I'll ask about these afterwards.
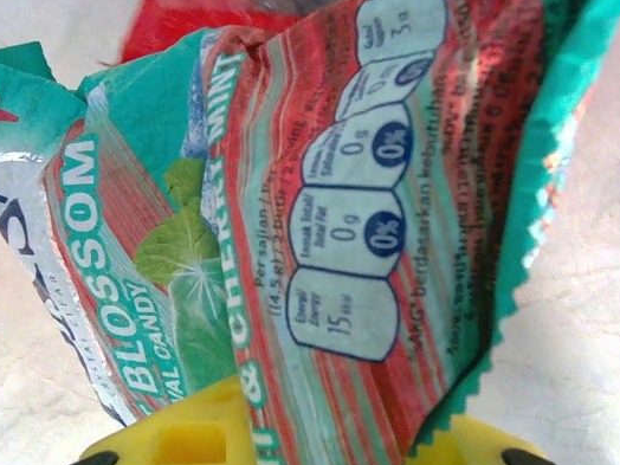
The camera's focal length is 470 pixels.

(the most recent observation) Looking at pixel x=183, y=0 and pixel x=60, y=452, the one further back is pixel x=60, y=452.
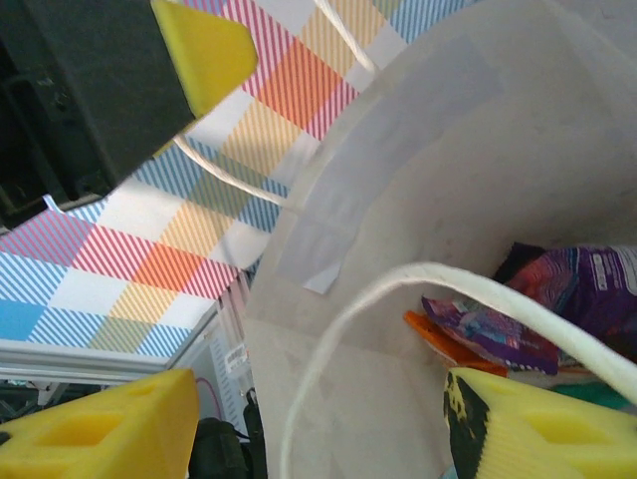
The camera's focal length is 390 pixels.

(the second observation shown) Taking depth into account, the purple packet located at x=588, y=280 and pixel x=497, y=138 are 8.5 cm apart.
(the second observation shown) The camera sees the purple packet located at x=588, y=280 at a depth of 19.0 cm.
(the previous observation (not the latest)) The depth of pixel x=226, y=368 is 9.4 cm.
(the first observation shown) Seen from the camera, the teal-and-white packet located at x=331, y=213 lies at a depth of 5.6 cm.
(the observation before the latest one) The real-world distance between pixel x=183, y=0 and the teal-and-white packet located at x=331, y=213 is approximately 15.2 cm.
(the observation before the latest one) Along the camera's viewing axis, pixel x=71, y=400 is 30.1 cm out.
